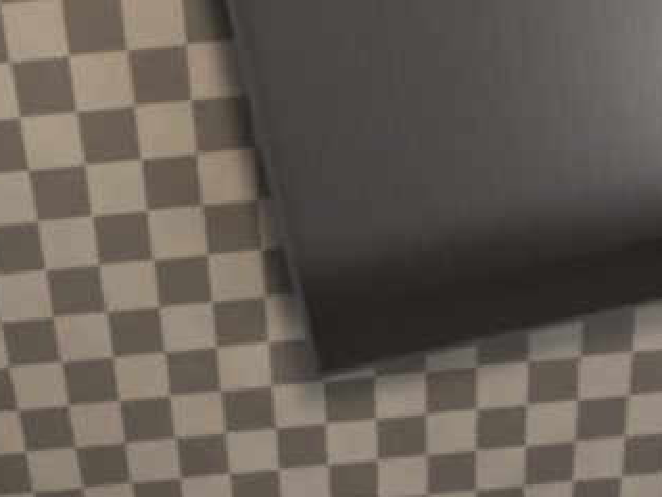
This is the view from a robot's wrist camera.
Based on this photo, what's the distance between pixel [658, 101] and the tray at [615, 1]? (in centimeters) Number only.
4.7
20 cm — is the tray at [615, 1] closer than that to the camera? Reply YES or NO.
NO
depth from camera for pixel [107, 40]
(in centimeters) Number only.
42.4
How far from the camera would you say pixel [658, 101] is? (in centimeters) Number only.
46.4
What is the distance between the camera and pixel [153, 358]? (in centimeters) Number only.
48.9
Estimate the camera's range to pixel [489, 395]. (in centimeters) Number only.
52.1
Distance of pixel [28, 49] from camera < 30 cm? Reply YES or NO.
NO
